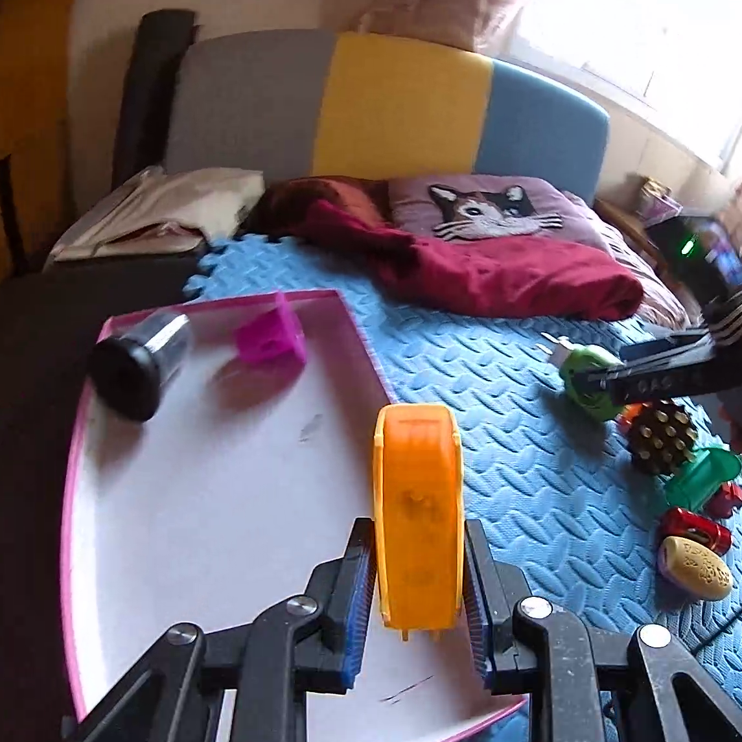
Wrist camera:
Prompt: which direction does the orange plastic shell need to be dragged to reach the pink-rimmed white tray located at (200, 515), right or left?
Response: left

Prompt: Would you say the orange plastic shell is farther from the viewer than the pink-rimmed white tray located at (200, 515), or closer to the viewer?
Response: closer

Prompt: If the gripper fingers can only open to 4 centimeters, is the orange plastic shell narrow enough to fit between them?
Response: Yes

